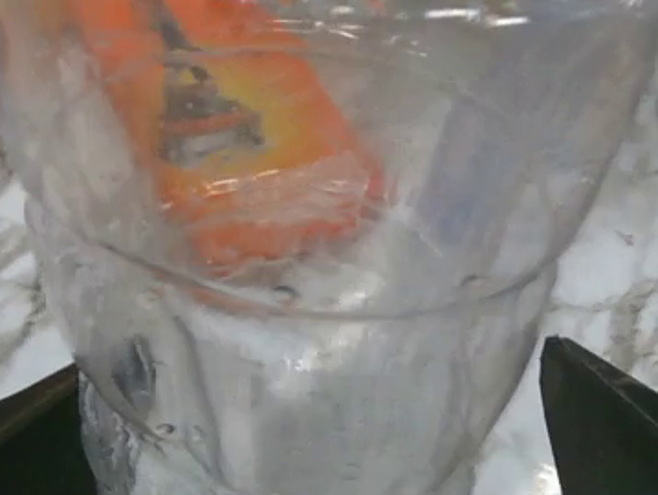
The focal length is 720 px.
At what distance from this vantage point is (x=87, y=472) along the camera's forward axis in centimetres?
12.1

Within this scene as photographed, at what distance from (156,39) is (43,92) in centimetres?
5.9

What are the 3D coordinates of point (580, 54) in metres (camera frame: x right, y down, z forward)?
(0.151, -0.116, 0.423)

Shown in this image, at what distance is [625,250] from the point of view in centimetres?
38.4

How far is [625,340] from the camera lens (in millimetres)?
357

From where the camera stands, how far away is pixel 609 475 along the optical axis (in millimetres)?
104

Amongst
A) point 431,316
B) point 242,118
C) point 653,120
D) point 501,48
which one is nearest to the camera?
point 431,316

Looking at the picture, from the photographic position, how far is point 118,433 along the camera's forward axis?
135 mm

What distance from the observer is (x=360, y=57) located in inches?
14.03

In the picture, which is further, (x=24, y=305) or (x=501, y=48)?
(x=501, y=48)

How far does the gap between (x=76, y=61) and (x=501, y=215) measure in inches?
8.63

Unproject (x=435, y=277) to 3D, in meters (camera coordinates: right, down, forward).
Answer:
(0.049, 0.014, 0.324)

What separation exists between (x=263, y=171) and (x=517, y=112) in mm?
145

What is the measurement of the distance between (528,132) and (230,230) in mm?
172

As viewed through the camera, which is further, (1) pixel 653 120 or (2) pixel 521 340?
(1) pixel 653 120

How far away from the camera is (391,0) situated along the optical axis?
366mm

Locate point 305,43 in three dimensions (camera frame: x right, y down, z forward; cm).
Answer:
(-1.1, -10.0, 35.5)

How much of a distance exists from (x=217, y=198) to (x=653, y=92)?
11.53 inches

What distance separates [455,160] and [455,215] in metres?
0.029

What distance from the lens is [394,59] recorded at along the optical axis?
0.359m

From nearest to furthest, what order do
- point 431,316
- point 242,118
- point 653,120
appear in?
point 431,316 → point 242,118 → point 653,120

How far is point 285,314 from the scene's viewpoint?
309 mm

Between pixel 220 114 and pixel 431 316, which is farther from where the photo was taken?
pixel 220 114
